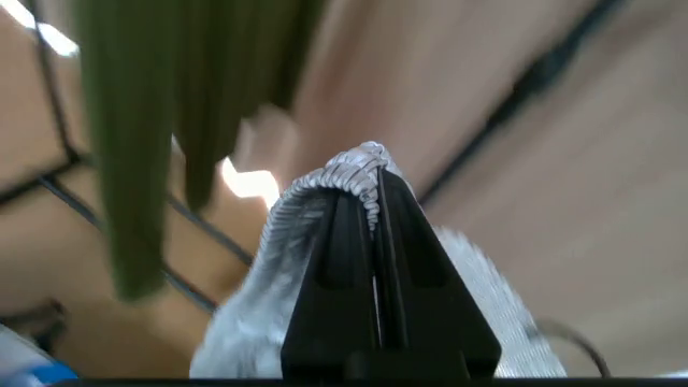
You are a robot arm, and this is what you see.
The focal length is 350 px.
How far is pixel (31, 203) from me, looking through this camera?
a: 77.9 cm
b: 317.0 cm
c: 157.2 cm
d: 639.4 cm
a
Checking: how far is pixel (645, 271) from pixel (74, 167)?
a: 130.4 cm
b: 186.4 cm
a
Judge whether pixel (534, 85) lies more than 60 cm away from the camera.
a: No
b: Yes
a
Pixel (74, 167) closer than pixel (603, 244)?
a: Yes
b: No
b
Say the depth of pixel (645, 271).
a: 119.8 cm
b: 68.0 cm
b
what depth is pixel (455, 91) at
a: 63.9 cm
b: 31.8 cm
a
